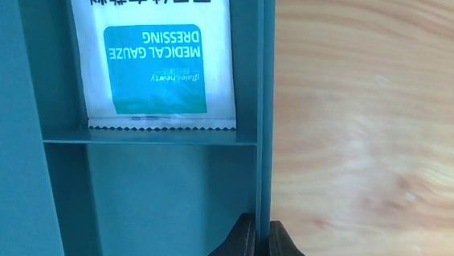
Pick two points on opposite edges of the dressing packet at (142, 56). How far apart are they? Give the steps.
Physical size ≈ 5.5 cm
Endpoints: (79, 56), (231, 56)
Apparent size = 231 − 79 = 152 px
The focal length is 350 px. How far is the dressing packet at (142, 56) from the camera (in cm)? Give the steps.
Depth = focal length × physical size ÷ apparent size = 350 × 5.5 ÷ 152 = 12.7 cm
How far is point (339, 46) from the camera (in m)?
0.140
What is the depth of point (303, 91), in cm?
14.5
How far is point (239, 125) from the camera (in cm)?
13.3
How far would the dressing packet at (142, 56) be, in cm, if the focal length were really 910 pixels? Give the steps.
Depth = focal length × physical size ÷ apparent size = 910 × 5.5 ÷ 152 = 32.9 cm
